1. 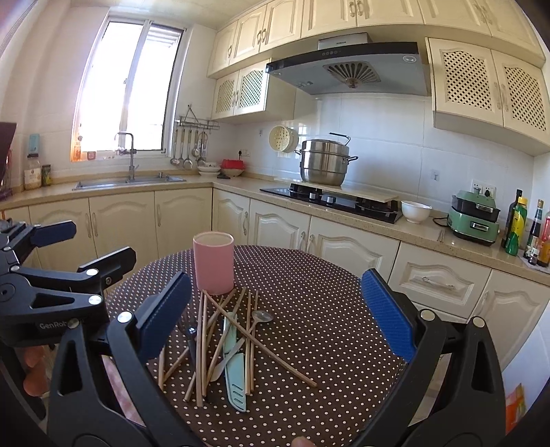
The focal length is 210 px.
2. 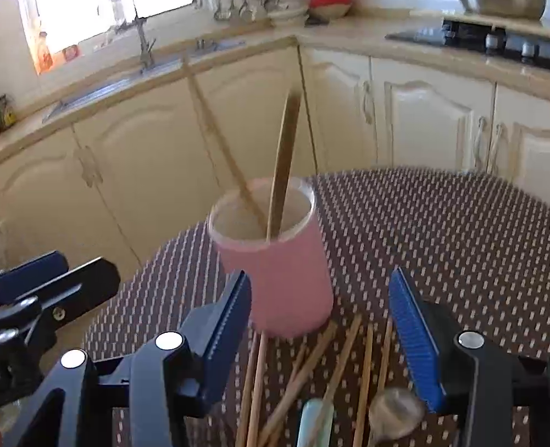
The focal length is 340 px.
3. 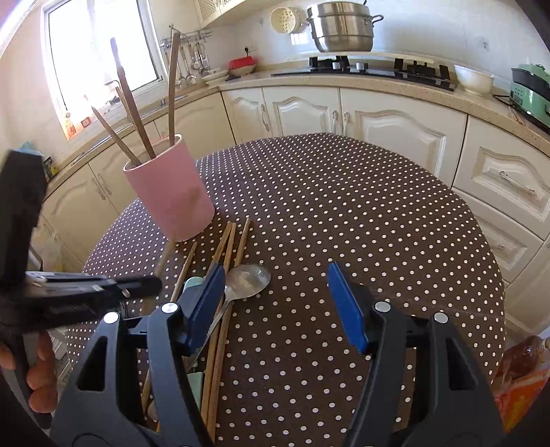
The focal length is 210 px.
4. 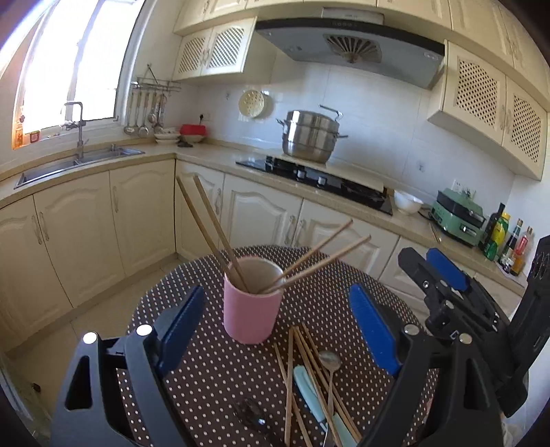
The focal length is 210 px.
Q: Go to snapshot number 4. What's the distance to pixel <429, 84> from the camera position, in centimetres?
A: The image puts pixel <429, 84> at a depth of 73.7 cm.
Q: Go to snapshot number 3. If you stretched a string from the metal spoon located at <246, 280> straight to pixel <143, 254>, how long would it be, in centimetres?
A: From the metal spoon located at <246, 280> to pixel <143, 254> it is 16.0 cm.
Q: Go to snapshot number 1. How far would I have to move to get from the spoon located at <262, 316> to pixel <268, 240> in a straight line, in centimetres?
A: In the real scene, the spoon located at <262, 316> and pixel <268, 240> are separated by 80.9 cm, point to point.
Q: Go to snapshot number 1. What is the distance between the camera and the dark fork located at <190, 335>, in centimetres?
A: The range from the camera to the dark fork located at <190, 335> is 26.5 cm.
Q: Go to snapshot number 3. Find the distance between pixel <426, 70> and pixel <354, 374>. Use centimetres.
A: The actual distance between pixel <426, 70> and pixel <354, 374> is close to 86.5 cm.
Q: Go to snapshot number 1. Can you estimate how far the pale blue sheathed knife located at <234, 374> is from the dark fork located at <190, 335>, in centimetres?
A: The direct distance between the dark fork located at <190, 335> and the pale blue sheathed knife located at <234, 374> works out to 9.6 cm.
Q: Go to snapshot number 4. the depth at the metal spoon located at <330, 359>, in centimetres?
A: The metal spoon located at <330, 359> is at a depth of 27.7 cm.
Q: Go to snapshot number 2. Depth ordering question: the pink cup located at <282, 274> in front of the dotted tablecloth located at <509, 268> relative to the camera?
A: yes
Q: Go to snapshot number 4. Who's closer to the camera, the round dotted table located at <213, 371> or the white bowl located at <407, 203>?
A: The round dotted table located at <213, 371> and the white bowl located at <407, 203> differ in depth, and the closer of them is the round dotted table.
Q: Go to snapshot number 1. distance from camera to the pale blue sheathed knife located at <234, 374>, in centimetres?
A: Measured from the camera, the pale blue sheathed knife located at <234, 374> is 21.3 cm away.
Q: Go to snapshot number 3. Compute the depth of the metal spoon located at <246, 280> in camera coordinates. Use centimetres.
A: From where the picture was taken, the metal spoon located at <246, 280> is about 18.2 cm away.
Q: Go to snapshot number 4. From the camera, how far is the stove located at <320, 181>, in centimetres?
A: From the lens, the stove located at <320, 181> is about 88.2 cm away.
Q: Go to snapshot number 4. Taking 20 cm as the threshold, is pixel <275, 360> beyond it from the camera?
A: yes
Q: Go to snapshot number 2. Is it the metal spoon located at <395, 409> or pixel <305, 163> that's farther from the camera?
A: Of the metal spoon located at <395, 409> and pixel <305, 163>, the one farther from the camera is pixel <305, 163>.
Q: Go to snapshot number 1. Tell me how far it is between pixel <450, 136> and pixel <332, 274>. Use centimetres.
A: The Euclidean distance from pixel <450, 136> to pixel <332, 274> measures 111.3 cm.
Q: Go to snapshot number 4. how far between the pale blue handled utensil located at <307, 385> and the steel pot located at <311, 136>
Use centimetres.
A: From the pale blue handled utensil located at <307, 385> to the steel pot located at <311, 136> it is 97.8 cm.
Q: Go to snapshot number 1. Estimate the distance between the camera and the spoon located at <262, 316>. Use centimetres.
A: The z-distance from the camera to the spoon located at <262, 316> is 33.9 cm.
